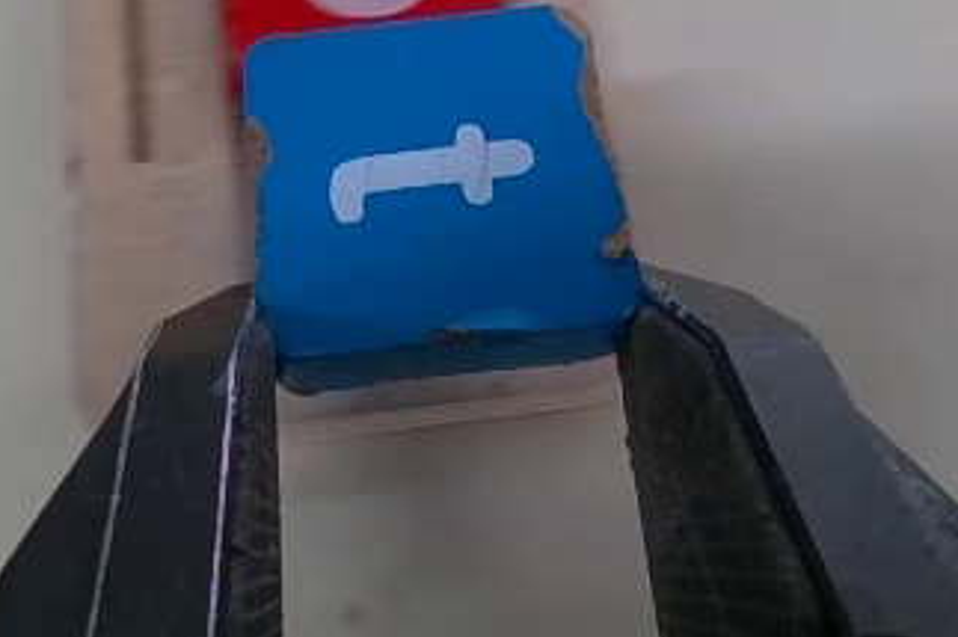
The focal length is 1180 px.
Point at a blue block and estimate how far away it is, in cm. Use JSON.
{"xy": [440, 191], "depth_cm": 9.7}
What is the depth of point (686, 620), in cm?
7.8
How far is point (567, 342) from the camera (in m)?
0.091
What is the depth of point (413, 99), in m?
0.102
